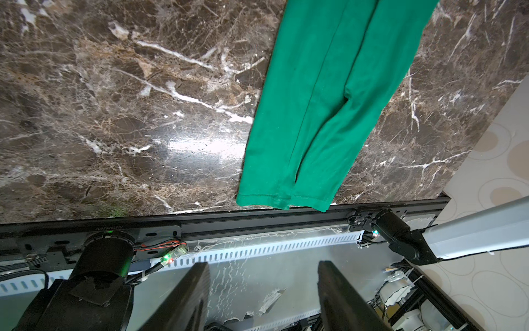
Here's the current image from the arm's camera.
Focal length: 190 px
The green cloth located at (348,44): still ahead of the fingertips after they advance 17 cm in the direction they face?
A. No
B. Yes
B
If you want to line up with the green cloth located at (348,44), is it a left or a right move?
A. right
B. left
A
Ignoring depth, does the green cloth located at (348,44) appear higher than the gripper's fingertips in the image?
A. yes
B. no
A
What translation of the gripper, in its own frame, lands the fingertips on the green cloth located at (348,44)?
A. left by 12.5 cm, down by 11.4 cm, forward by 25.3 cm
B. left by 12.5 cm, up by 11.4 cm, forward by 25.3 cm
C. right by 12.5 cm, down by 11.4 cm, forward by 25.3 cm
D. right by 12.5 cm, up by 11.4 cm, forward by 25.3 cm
D
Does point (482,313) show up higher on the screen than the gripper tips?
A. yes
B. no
B
